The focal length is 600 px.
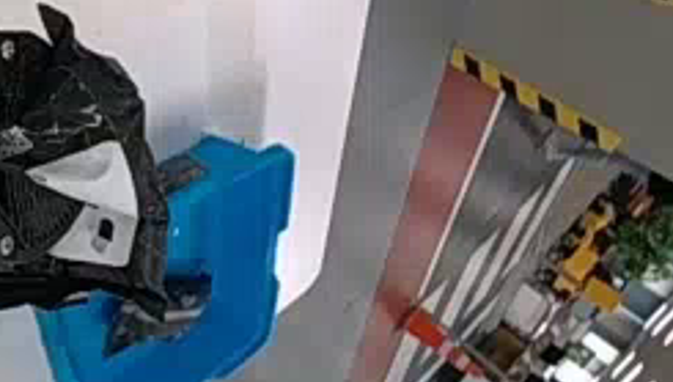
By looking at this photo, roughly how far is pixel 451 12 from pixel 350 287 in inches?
71.48

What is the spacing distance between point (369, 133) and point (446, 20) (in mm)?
579

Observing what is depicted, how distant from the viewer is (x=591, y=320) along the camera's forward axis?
31.673 ft

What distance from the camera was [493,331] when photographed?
918.5cm

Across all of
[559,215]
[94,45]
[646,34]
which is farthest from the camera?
[559,215]

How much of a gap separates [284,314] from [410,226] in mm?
1138

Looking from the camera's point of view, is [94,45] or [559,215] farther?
[559,215]

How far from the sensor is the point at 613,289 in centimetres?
937.6

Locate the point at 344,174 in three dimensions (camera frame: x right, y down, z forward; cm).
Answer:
(2.9, -7.8, 269.8)

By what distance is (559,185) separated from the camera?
706.5 centimetres

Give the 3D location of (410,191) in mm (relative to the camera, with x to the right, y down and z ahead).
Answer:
(415, -7, 3513)

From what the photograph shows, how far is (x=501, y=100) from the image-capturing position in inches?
150.45

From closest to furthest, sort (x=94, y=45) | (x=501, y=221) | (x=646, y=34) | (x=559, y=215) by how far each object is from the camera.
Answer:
(x=94, y=45) < (x=646, y=34) < (x=501, y=221) < (x=559, y=215)

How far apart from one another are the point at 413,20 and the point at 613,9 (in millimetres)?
711

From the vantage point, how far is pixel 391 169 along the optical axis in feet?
10.134

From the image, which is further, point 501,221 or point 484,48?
point 501,221

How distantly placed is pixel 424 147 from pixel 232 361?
268.3 centimetres

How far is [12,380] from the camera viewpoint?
1.673ft

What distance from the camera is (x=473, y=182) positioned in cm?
439.7

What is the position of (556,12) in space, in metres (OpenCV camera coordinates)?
(0.848, -0.701, 2.373)

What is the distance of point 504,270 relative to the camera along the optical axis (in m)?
7.574

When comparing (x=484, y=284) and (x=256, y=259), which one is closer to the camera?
(x=256, y=259)

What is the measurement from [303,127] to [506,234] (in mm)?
6056
